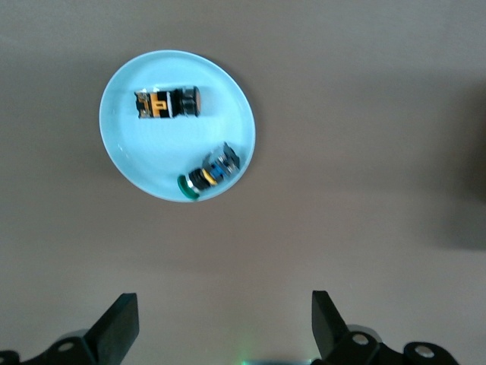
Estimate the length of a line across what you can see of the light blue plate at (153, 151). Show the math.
True size ≈ 18.4 cm
Edge pixels: (100, 125), (254, 125)
Size in the image = 254 − 100 = 154 px
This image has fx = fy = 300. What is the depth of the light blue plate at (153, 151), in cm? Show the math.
Depth = focal length × true size / size in the image = 300 × 18.4 / 154 = 35.8 cm
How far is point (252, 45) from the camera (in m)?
0.325
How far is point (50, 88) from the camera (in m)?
0.347
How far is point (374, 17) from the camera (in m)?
0.311
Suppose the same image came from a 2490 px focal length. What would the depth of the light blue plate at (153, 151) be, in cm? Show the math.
Depth = focal length × true size / size in the image = 2490 × 18.4 / 154 = 297.5 cm
